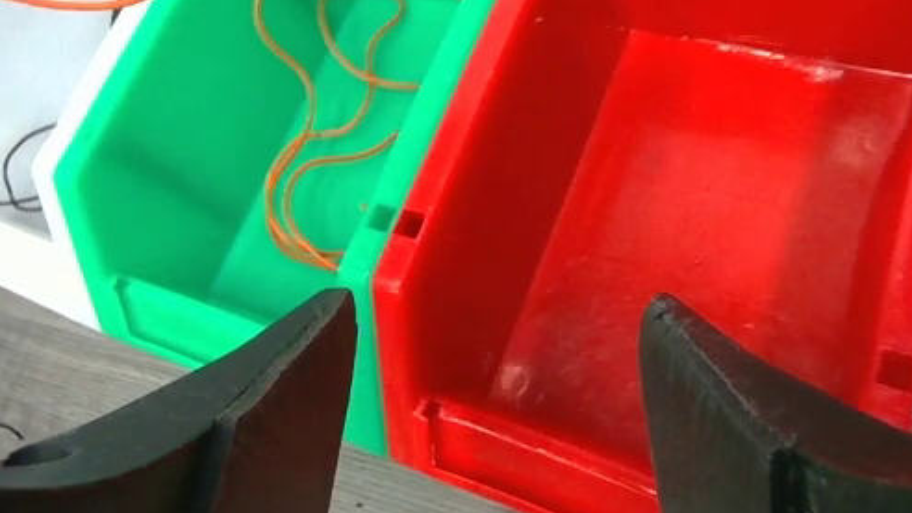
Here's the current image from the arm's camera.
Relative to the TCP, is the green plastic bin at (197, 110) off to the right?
No
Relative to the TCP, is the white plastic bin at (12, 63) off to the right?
No
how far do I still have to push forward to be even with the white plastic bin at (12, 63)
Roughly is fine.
Approx. 18 centimetres.
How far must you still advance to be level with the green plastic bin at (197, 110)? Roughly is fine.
Still 12 centimetres.
